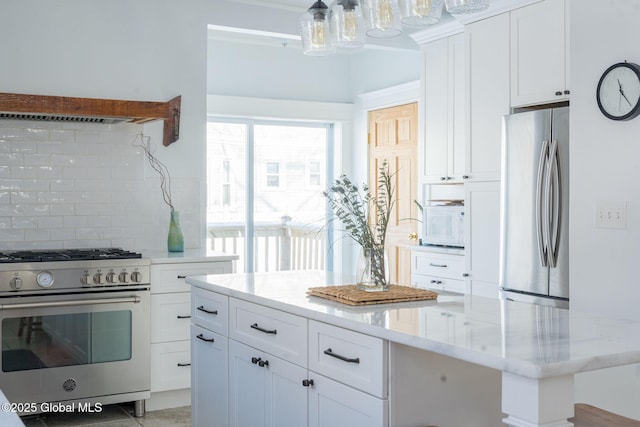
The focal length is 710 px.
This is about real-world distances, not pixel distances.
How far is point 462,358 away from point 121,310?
114 inches

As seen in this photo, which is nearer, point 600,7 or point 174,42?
point 600,7

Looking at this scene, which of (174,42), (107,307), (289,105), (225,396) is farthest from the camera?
(289,105)

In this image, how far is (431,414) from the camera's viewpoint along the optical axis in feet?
6.87

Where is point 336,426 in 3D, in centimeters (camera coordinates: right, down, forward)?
(5, 67, 224)

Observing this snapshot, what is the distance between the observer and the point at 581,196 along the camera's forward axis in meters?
3.36

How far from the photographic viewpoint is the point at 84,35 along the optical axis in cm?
469

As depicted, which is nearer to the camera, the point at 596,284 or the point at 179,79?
the point at 596,284

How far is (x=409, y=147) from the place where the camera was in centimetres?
652

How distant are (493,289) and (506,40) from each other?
160 centimetres

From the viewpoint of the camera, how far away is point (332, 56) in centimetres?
708

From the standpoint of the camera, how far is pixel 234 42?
662cm

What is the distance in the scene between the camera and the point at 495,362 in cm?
164

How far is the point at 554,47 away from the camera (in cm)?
418

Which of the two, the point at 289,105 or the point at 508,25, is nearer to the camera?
the point at 508,25

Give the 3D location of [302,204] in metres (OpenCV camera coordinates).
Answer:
(-0.18, -0.09, 7.37)

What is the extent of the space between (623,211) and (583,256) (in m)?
0.30

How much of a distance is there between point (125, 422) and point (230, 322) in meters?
1.64

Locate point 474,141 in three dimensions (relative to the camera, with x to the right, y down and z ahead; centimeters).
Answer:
(105, -49, 480)

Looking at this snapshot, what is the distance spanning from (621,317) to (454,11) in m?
1.69

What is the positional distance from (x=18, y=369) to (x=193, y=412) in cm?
120

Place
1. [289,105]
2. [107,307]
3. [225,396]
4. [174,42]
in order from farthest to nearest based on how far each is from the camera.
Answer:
[289,105]
[174,42]
[107,307]
[225,396]

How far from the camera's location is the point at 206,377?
10.5 ft
